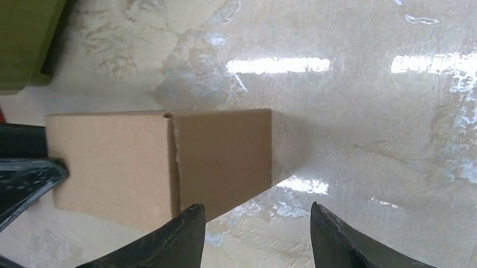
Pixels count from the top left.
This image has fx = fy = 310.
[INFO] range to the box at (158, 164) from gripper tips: 52 mm
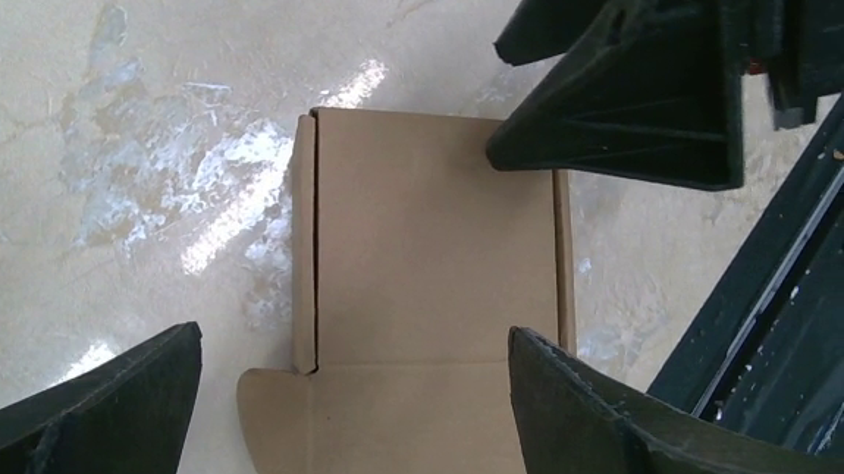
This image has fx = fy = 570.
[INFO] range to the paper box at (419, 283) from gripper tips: 81 mm
